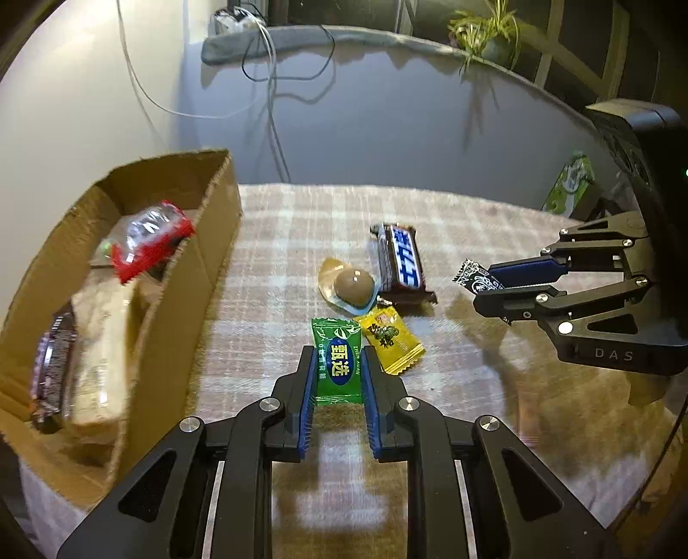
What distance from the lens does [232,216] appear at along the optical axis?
203mm

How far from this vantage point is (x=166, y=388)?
0.103m

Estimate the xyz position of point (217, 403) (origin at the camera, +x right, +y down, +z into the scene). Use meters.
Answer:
(-0.071, 0.068, 0.132)

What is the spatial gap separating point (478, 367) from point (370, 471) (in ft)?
0.329

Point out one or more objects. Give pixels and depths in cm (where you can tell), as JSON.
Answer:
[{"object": "red-edged clear wrapper", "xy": [151, 241]}, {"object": "cardboard box", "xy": [215, 241], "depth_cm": 16.9}, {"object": "green candy packet", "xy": [336, 360], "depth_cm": 12.1}, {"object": "yellow candy packet", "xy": [390, 339], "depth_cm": 15.7}, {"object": "dark chocolate bar", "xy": [402, 262], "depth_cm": 18.3}, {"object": "clear cup", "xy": [354, 284]}]

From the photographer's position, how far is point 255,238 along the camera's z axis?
0.700 feet

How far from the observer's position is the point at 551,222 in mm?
286

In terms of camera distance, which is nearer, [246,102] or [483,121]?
[246,102]

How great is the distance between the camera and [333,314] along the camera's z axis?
0.177 metres

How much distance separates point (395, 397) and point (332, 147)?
25.57 inches

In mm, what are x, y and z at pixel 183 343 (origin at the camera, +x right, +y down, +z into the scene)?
(-87, 32, 128)

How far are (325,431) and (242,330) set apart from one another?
8.2cm

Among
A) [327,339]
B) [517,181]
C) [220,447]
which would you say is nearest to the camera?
[220,447]

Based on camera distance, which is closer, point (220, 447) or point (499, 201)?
point (220, 447)

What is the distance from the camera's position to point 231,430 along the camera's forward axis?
6.8cm

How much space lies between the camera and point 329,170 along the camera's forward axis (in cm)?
65.8

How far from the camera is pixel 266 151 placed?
0.599 m

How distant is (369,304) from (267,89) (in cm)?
57.8
